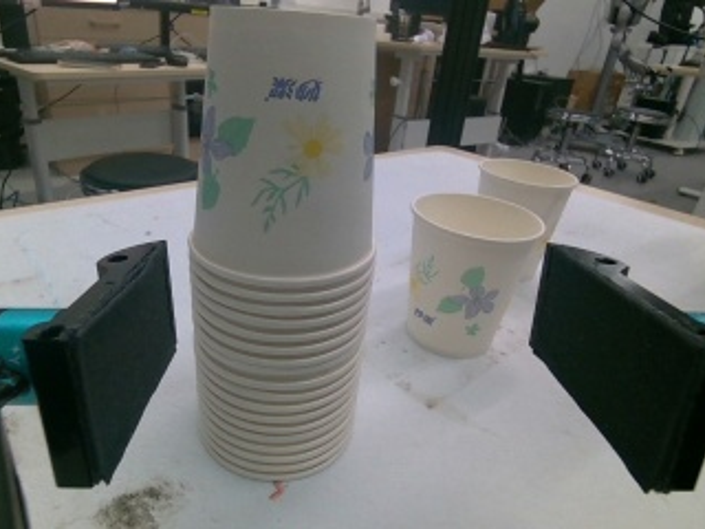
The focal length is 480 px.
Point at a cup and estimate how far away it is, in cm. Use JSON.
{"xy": [457, 303], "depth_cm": 26.2}
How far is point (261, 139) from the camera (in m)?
0.142
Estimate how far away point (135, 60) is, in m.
1.537
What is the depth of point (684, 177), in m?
3.294
